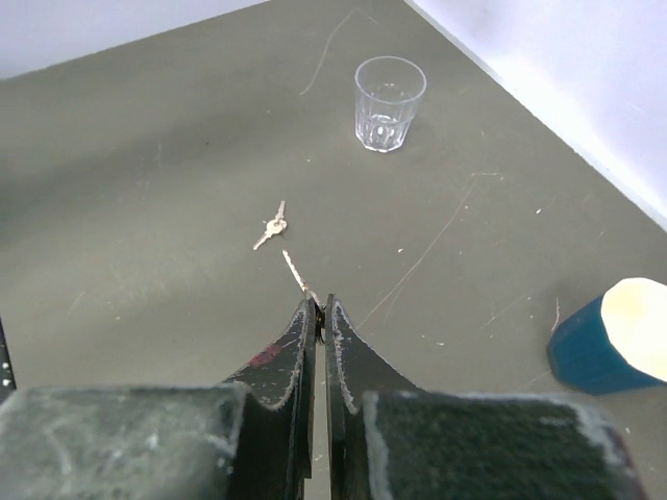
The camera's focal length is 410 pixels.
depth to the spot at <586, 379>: 35.3 cm
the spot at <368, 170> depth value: 52.2 cm
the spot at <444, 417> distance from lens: 3.3 cm
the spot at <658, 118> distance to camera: 48.1 cm
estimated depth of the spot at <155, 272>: 44.3 cm
